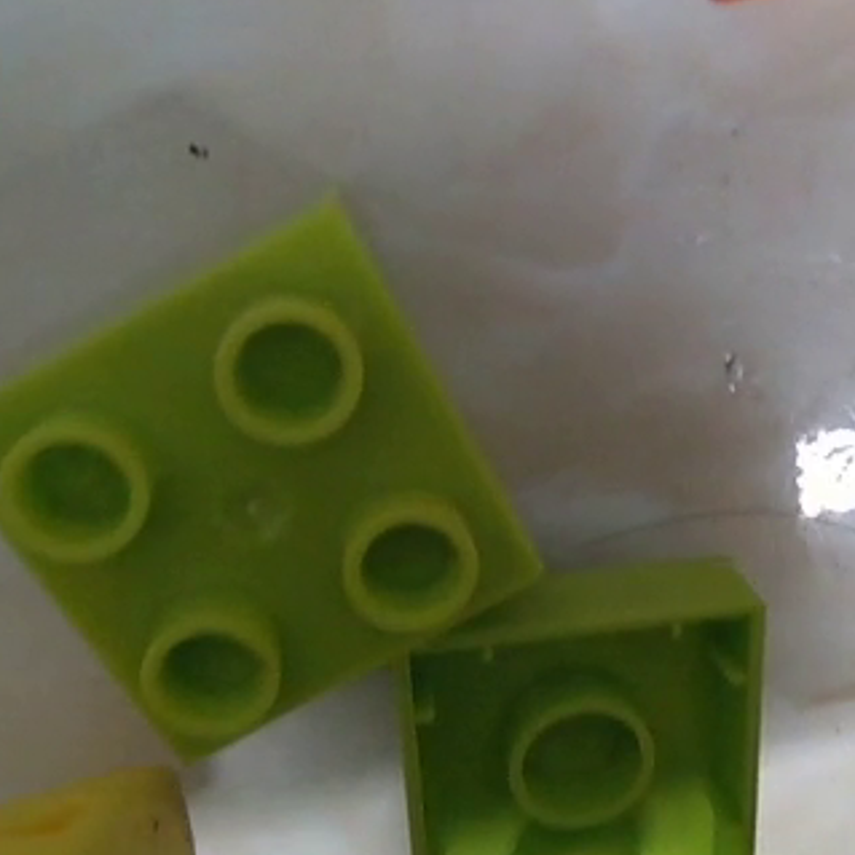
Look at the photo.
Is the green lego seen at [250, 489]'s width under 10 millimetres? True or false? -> False.
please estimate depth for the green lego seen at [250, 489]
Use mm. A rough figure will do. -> 72 millimetres.
